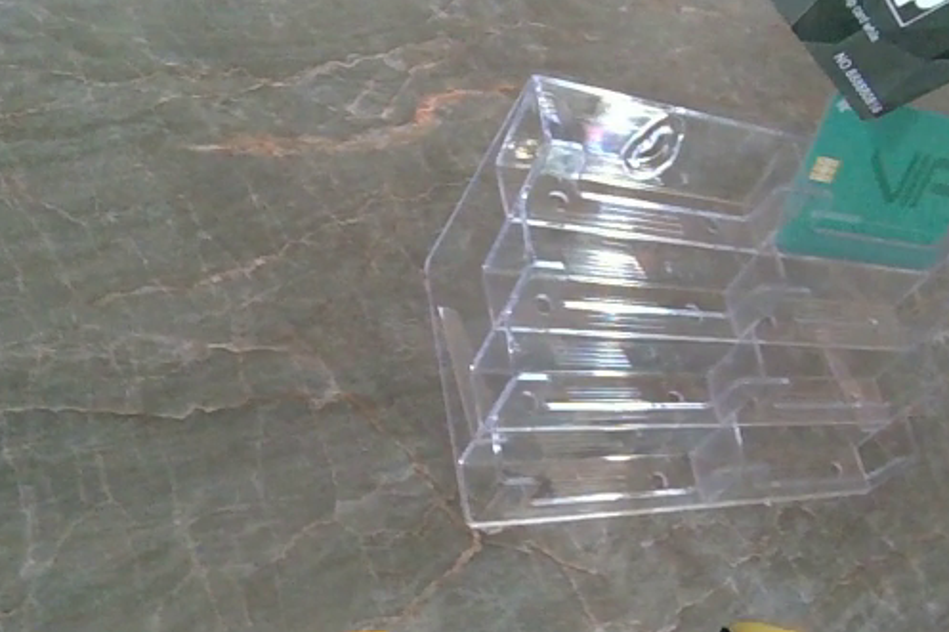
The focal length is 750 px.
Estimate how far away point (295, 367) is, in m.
0.245
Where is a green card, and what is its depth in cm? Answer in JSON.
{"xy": [890, 180], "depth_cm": 27.3}
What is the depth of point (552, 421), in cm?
27.3
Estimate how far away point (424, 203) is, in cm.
29.8
